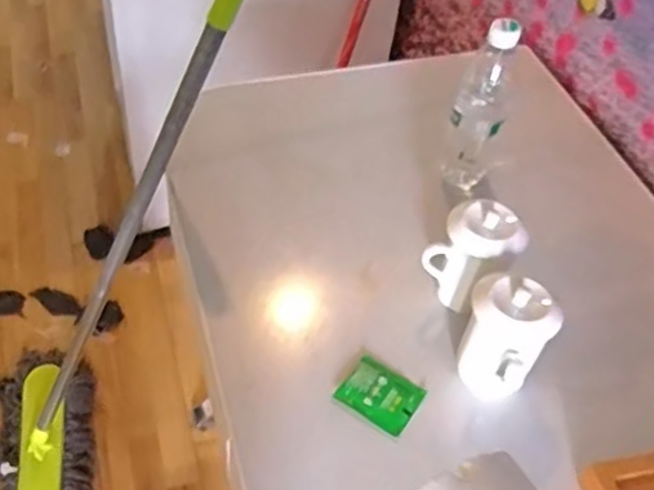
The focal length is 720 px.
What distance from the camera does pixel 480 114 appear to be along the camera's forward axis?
78.7cm

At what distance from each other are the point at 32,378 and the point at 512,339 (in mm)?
896

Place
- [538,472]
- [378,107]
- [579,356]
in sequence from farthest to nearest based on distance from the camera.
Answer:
1. [378,107]
2. [579,356]
3. [538,472]

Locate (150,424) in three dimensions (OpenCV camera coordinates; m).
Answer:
(-0.316, 0.320, 1.246)

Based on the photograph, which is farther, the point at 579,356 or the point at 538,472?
the point at 579,356

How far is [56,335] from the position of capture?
51.33 inches

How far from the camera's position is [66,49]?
1.679 meters

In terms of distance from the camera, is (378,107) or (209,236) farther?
(378,107)

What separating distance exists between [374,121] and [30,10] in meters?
1.194

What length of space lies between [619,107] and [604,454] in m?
0.438

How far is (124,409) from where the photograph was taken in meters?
1.253

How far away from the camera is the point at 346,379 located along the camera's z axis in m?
0.668

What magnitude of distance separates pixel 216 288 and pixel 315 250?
0.385 feet

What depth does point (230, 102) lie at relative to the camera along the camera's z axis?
0.891 metres

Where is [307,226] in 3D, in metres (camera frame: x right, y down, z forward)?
(-0.024, -0.019, 0.780)

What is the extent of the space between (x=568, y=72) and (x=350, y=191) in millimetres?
342

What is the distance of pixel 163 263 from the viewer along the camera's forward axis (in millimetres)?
1405

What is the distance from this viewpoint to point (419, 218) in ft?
2.651

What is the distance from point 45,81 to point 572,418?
1.392m

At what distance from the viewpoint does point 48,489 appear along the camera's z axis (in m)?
1.104

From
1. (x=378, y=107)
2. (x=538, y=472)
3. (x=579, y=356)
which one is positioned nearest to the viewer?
(x=538, y=472)

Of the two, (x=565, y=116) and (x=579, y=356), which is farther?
(x=565, y=116)

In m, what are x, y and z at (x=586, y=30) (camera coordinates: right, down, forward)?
(0.307, -0.257, 0.924)
